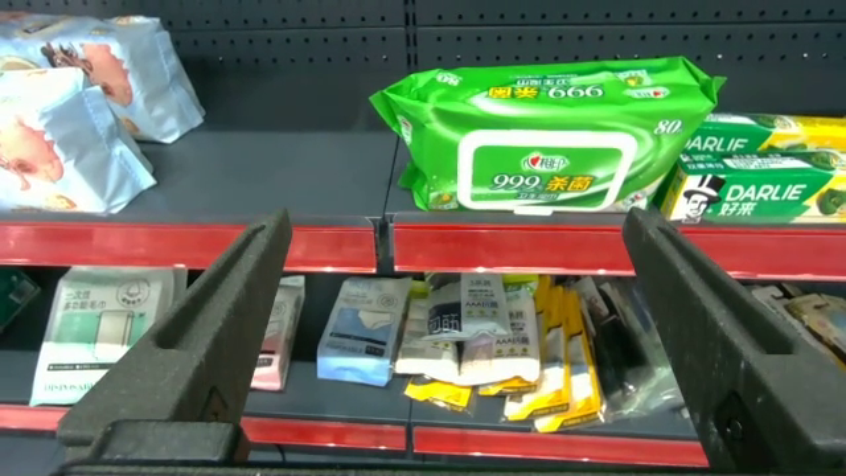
(1) State whether the green wipes pack near <538, 139> lies to the right or left of the pale blue pack near <357, 345> as seen in the image.
[a] right [b] left
Solution: [a]
(2) When the green wipes pack near <538, 139> is moved to the pale blue pack near <357, 345>, is the motion up or down in the image?
[a] down [b] up
Solution: [a]
(3) Moving the pale blue pack near <357, 345> so it sits at the green wipes pack near <538, 139>: farther from the camera, or closer to the camera?
[a] closer [b] farther
Solution: [a]
(4) Is the green wipes pack near <538, 139> too wide to go between the gripper's fingers at their full opening of 22 cm?
[a] Yes [b] No
Solution: [b]
